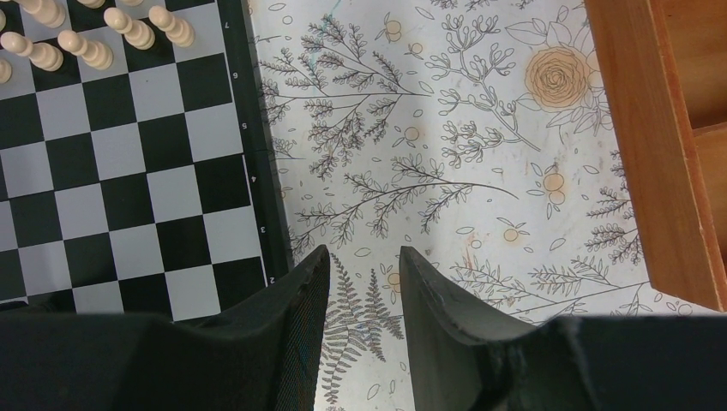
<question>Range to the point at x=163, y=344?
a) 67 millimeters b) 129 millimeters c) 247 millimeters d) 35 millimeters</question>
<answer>d) 35 millimeters</answer>
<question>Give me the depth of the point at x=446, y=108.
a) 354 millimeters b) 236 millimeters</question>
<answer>b) 236 millimeters</answer>
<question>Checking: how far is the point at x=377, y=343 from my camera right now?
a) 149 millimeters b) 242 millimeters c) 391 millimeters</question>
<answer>b) 242 millimeters</answer>
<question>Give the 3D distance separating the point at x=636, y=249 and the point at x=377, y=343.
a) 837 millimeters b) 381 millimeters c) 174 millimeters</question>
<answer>c) 174 millimeters</answer>
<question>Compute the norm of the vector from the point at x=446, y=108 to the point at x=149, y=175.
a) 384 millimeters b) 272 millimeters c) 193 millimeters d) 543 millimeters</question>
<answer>c) 193 millimeters</answer>
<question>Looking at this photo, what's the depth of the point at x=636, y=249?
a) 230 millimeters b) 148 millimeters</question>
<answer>a) 230 millimeters</answer>
